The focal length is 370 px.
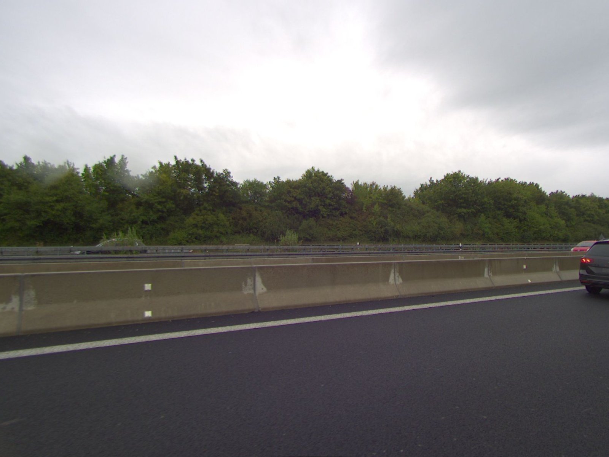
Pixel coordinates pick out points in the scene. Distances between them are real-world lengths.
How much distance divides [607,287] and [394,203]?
59989 mm

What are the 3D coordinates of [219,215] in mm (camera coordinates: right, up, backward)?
(-11745, 1741, -51995)

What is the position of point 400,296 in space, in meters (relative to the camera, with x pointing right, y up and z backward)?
(2.23, -1.52, -8.59)

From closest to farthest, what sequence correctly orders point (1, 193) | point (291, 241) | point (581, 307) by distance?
point (581, 307) → point (291, 241) → point (1, 193)

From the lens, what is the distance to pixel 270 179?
195 feet

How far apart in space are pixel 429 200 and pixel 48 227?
61.8m

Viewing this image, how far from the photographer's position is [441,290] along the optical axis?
9.21m

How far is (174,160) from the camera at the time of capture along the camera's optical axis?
52.8m

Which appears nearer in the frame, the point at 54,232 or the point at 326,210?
the point at 54,232

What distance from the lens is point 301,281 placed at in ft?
24.9

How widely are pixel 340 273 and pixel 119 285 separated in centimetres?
423

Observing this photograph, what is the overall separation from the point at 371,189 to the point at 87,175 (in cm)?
4576

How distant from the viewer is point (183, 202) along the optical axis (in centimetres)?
5136

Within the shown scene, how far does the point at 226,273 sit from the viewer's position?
22.6 feet

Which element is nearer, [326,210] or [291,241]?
[291,241]

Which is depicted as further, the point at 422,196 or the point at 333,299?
the point at 422,196

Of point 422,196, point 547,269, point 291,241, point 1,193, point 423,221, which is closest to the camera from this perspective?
point 547,269

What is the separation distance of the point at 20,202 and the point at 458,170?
7272 centimetres

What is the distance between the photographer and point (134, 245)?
20367 mm

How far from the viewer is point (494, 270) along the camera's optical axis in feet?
35.0

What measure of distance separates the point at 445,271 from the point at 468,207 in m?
66.6

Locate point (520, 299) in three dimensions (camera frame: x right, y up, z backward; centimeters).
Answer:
(495, -155, -842)

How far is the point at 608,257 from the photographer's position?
8.18m
